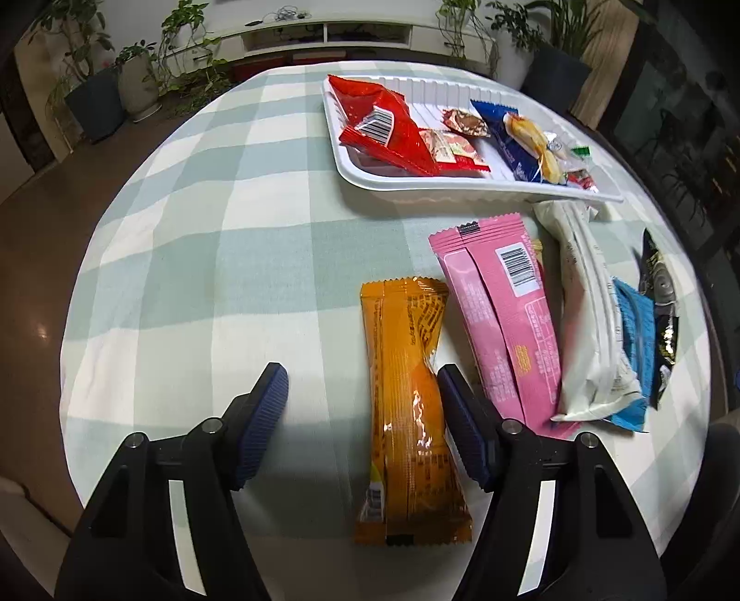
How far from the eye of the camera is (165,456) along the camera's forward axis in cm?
6.0

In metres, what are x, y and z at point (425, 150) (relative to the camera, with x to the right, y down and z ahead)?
(0.050, -0.115, 0.199)

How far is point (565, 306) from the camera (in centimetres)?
13.2

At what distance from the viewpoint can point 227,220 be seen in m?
0.185

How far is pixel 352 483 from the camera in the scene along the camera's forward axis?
11.4cm

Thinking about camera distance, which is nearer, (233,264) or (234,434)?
(234,434)

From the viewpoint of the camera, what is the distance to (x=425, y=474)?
0.301 ft

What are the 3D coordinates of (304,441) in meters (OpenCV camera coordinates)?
(-0.028, 0.070, 0.123)

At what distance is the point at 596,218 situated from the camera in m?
0.221

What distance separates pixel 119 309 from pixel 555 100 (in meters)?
2.708

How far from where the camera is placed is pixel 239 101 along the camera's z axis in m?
0.297

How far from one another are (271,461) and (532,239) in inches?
8.99

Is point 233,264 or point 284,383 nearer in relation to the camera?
point 284,383

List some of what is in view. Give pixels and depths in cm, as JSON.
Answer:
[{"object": "pink packet", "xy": [499, 313], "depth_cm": 12.2}, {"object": "orange packet", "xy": [408, 417], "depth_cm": 10.9}, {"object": "white tray", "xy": [462, 189], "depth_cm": 17.7}]

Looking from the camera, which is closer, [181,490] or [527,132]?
[181,490]

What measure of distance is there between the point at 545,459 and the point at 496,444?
0.056 ft

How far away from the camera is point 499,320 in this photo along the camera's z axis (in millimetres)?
120
